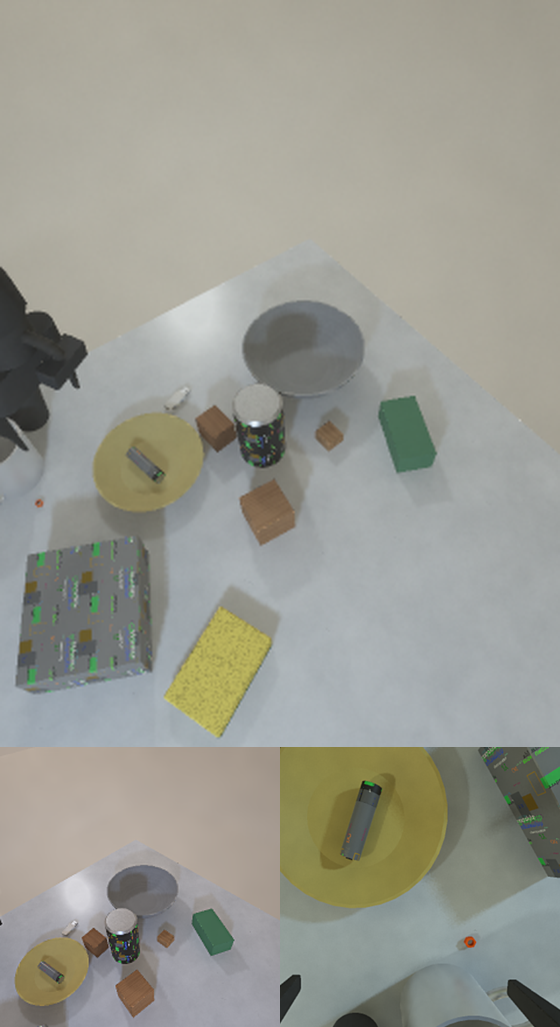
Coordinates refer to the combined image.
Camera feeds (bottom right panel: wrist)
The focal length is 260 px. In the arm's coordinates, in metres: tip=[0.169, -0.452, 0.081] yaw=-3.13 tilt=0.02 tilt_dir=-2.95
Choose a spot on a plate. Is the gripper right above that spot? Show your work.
Plate: pixel (323, 810)
Spot straight below the gripper: (392, 920)
Error right in the picture: about -0.065 m
Error up in the picture: about 0.101 m
Picture right, in the arm's axes = (cos(yaw), sin(yaw)) = (cos(-3.13), sin(-3.13)) = (-1.000, -0.012)
Picture up, in the arm's axes = (-sin(yaw), cos(yaw)) = (0.012, -1.000)
Move = error right * picture right + error up * picture up = -0.065 * (-1.000, -0.012) + 0.101 * (0.012, -1.000) = (0.066, -0.100) m
Target = tip + move = (0.169, -0.452) + (0.066, -0.100) = (0.235, -0.552) m
Distance to move = sqrt(0.066^2 + (-0.100)^2) = 0.120 m
Lined up (within 0.02 m)? 0.120 >= 0.02, so no
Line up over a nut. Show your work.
Nut: pixel (472, 944)
Spot straight below the gripper: (392, 920)
Error right in the picture: about 0.078 m
Error up in the picture: about -0.022 m
Picture right, in the arm's axes = (cos(yaw), sin(yaw)) = (cos(-3.13), sin(-3.13)) = (-1.000, -0.012)
Picture up, in the arm's axes = (-sin(yaw), cos(yaw)) = (0.012, -1.000)
Move = error right * picture right + error up * picture up = 0.078 * (-1.000, -0.012) + (-0.022) * (0.012, -1.000) = (-0.078, 0.021) m
Target = tip + move = (0.169, -0.452) + (-0.078, 0.021) = (0.091, -0.431) m
Distance to move = sqrt((-0.078)^2 + 0.021^2) = 0.081 m
Lined up before the move (within 0.02 m)? 0.081 >= 0.02, so no
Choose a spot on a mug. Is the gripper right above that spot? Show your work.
Mug: pixel (452, 1003)
Spot straight below the gripper: (392, 920)
Error right in the picture: about 0.041 m
Error up in the picture: about -0.043 m
Picture right, in the arm's axes = (cos(yaw), sin(yaw)) = (cos(-3.13), sin(-3.13)) = (-1.000, -0.012)
Picture up, in the arm's axes = (-sin(yaw), cos(yaw)) = (0.012, -1.000)
Move = error right * picture right + error up * picture up = 0.041 * (-1.000, -0.012) + (-0.043) * (0.012, -1.000) = (-0.042, 0.043) m
Target = tip + move = (0.169, -0.452) + (-0.042, 0.043) = (0.127, -0.409) m
Distance to move = sqrt((-0.042)^2 + 0.043^2) = 0.060 m
Lined up (within 0.02 m)? 0.060 >= 0.02, so no
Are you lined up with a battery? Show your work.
Battery: pixel (361, 820)
Spot straight below the gripper: (392, 920)
Error right in the picture: about -0.030 m
Error up in the picture: about 0.090 m
Picture right, in the arm's axes = (cos(yaw), sin(yaw)) = (cos(-3.13), sin(-3.13)) = (-1.000, -0.012)
Picture up, in the arm's axes = (-sin(yaw), cos(yaw)) = (0.012, -1.000)
Move = error right * picture right + error up * picture up = -0.030 * (-1.000, -0.012) + 0.090 * (0.012, -1.000) = (0.031, -0.090) m
Target = tip + move = (0.169, -0.452) + (0.031, -0.090) = (0.200, -0.542) m
Distance to move = sqrt(0.031^2 + (-0.090)^2) = 0.095 m
Lined up (within 0.02 m)? 0.095 >= 0.02, so no
